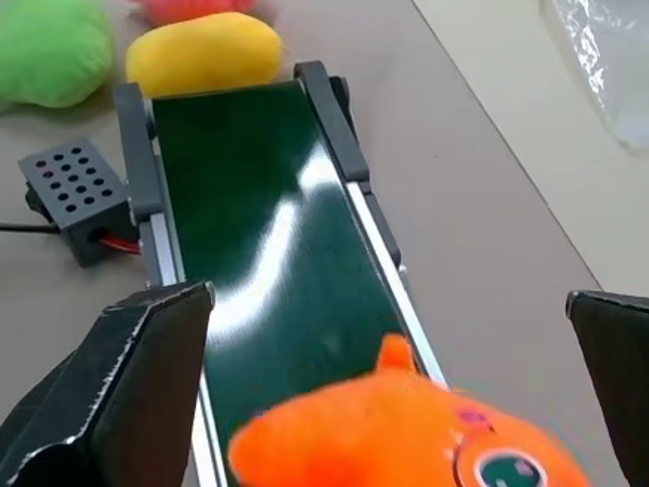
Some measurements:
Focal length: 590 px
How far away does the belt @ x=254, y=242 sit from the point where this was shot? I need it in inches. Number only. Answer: 9.6
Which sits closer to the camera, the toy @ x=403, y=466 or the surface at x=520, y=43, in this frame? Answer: toy @ x=403, y=466
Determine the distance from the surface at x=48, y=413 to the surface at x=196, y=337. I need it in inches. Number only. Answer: 1.5
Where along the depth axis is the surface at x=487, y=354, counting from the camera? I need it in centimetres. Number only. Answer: 28.3
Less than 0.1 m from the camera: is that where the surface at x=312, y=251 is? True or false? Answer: False.
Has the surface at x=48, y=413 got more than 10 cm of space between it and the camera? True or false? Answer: False.
